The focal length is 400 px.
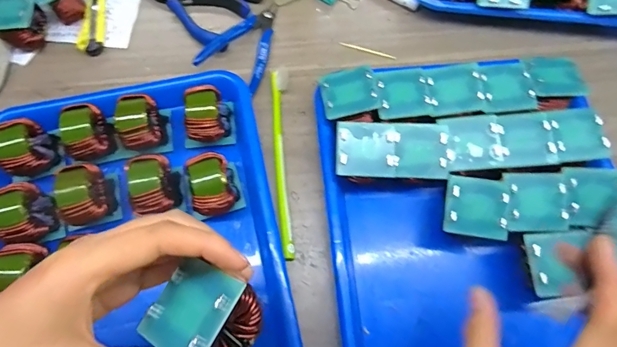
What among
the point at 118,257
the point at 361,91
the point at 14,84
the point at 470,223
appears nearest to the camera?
the point at 118,257

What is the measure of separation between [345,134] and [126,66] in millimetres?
249

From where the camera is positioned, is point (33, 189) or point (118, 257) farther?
point (33, 189)

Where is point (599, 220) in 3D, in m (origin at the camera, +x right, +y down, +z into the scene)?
(0.222, 0.035, 0.324)

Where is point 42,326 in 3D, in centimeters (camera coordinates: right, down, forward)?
(-11.1, 6.4, 16.1)

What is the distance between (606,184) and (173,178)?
362 millimetres

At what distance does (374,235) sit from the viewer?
361 millimetres

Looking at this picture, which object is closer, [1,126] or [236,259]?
[236,259]

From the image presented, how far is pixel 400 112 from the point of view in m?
0.35

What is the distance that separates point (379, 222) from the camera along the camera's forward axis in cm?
36.4

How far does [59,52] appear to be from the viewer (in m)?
0.41

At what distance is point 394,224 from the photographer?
365 millimetres

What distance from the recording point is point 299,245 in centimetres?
35.4

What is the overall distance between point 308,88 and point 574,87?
23.7 centimetres

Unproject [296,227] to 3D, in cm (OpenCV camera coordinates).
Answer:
(-1.2, 4.8, 35.9)

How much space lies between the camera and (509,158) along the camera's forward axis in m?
0.34

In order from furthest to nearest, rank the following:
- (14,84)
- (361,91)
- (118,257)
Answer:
(14,84)
(361,91)
(118,257)

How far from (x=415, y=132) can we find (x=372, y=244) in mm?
104

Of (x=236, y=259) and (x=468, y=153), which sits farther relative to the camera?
(x=468, y=153)

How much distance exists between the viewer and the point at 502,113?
35.2 cm

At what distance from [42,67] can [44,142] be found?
11.0 cm

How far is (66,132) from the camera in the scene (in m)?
0.33

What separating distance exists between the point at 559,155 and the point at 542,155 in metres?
0.01
